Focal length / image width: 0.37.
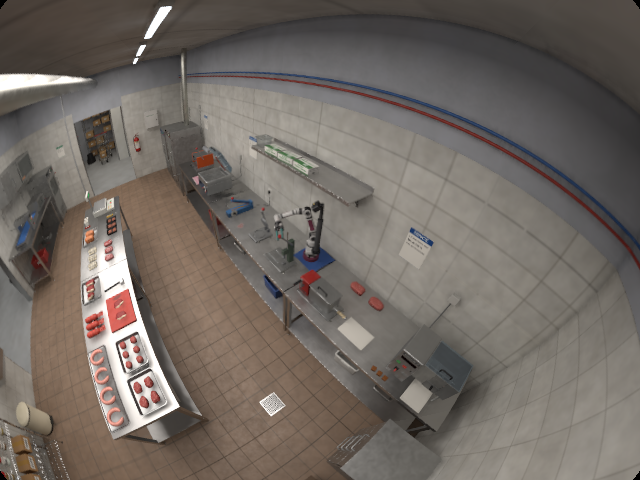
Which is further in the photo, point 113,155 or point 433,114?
point 113,155

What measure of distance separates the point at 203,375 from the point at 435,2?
3580 mm

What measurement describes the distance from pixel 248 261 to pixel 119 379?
2.326m

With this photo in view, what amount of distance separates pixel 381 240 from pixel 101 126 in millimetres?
11360

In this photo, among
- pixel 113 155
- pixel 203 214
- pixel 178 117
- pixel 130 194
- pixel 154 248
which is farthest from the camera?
pixel 113 155

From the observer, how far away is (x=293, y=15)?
1.380 meters

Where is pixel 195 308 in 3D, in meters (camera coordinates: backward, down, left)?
(-2.777, 0.911, 1.655)

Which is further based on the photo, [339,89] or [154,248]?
[154,248]

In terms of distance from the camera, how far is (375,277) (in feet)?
7.187

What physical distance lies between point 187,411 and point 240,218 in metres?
2.246

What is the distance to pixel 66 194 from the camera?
3631mm

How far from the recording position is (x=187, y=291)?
2.948 metres

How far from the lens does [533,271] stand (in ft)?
3.461

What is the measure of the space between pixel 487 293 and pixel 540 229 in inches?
23.91

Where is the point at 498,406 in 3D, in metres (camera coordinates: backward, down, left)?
(-1.042, 1.174, -1.258)

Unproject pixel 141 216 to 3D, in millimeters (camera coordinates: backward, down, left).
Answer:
(-4007, -494, 3753)

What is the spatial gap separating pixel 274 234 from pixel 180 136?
3.223m

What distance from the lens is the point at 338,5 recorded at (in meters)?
1.025

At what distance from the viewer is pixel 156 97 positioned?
434.3 cm

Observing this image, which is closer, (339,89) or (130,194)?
(339,89)

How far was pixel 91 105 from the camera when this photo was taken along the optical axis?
3.126 meters

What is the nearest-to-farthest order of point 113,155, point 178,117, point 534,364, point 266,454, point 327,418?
point 534,364
point 266,454
point 327,418
point 178,117
point 113,155

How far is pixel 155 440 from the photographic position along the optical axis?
4.216ft
